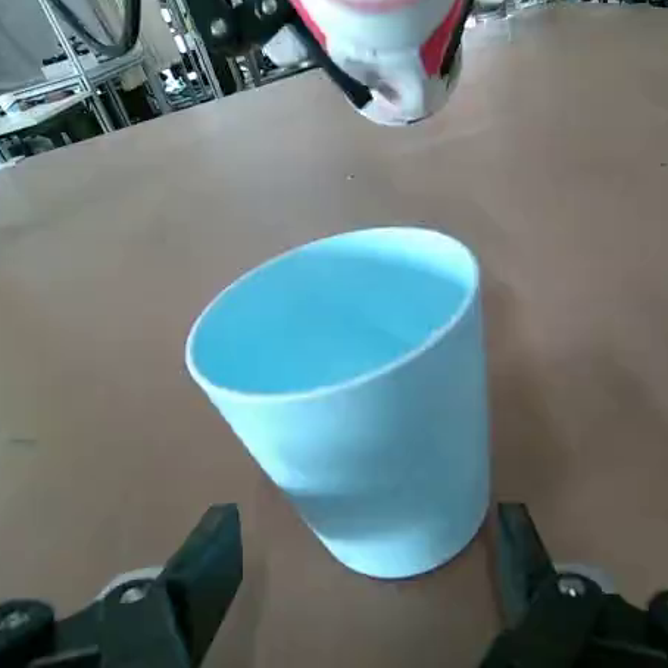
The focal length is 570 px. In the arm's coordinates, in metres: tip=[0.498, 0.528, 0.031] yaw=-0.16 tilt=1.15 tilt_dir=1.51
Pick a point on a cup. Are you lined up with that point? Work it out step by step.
Cup: at (356, 402)
Where the gripper would land if lowered straight down: (387, 554)
Error right in the picture ~ 0.011 m (measured parallel to the ground, though from here the point appears left of the landing spot)
Error up in the picture ~ -0.014 m (measured parallel to the ground, though from here the point appears above the landing spot)
Picture right, in the arm's axes = (cos(yaw), sin(yaw)) = (cos(-0.16), sin(-0.16)) = (0.987, -0.159)
Picture up, in the arm's axes = (-sin(yaw), cos(yaw)) = (0.159, 0.987)
Move = error right * picture right + error up * picture up = 0.011 * (0.987, -0.159) + (-0.014) * (0.159, 0.987) = (0.009, -0.016) m
Goal = tip + move = (0.498, 0.528) + (0.009, -0.016) = (0.507, 0.512) m
Distance to move = sqrt(0.009**2 + (-0.016)**2) = 0.018 m
Lined up (within 0.02 m)? 0.018 < 0.02, so yes
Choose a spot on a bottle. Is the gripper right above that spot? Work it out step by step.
Bottle: at (380, 28)
Where the gripper would land if lowered straight down: (387, 554)
Error right in the picture ~ 0.027 m
Error up in the picture ~ 0.112 m
Picture right, in the arm's axes = (cos(yaw), sin(yaw)) = (cos(-0.16), sin(-0.16)) = (0.987, -0.159)
Picture up, in the arm's axes = (-sin(yaw), cos(yaw)) = (0.159, 0.987)
Move = error right * picture right + error up * picture up = 0.027 * (0.987, -0.159) + 0.112 * (0.159, 0.987) = (0.044, 0.106) m
Goal = tip + move = (0.498, 0.528) + (0.044, 0.106) = (0.542, 0.634) m
Distance to move = sqrt(0.044**2 + 0.106**2) = 0.115 m
Lined up (within 0.02 m)? 0.115 >= 0.02, so no
